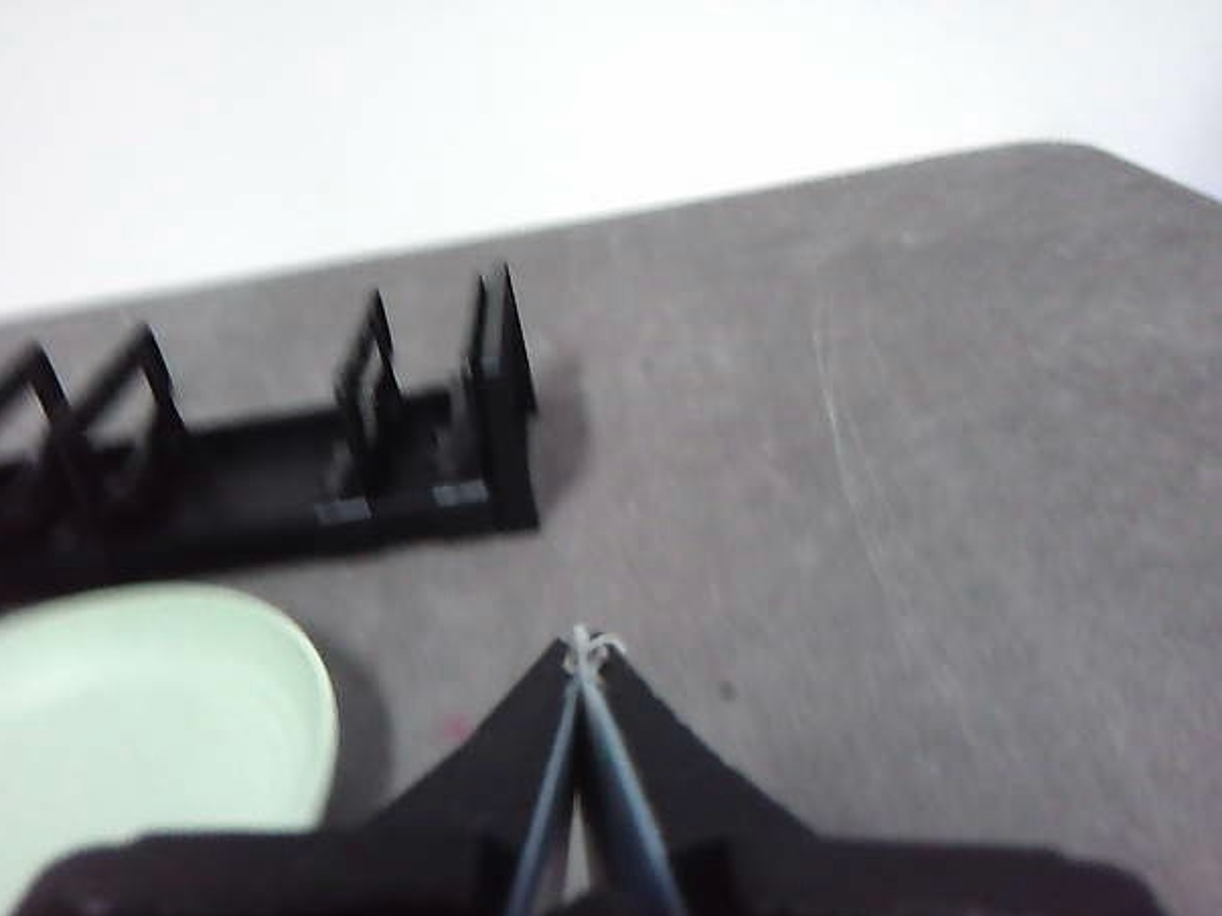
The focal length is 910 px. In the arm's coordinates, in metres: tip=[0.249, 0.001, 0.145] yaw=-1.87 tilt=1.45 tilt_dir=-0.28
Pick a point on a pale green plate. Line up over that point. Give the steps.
Pale green plate: pixel (116, 714)
Where the gripper would land: below the picture
Offset right in the picture ~ -0.187 m
Offset up in the picture ~ 0.144 m
Picture right, in the arm's axes = (cos(yaw), sin(yaw)) = (cos(-1.87), sin(-1.87)) = (-0.295, -0.956)
Picture up, in the arm's axes = (-sin(yaw), cos(yaw)) = (0.956, -0.295)
Move = offset right * picture right + offset up * picture up = -0.187 * (-0.295, -0.956) + 0.144 * (0.956, -0.295) = (0.193, 0.136) m
Goal = tip + move = (0.249, 0.001) + (0.193, 0.136) = (0.442, 0.137) m
Length of the move = sqrt(0.193**2 + 0.136**2) = 0.236 m
Already lined up (within 0.02 m)? 0.236 >= 0.02, so no
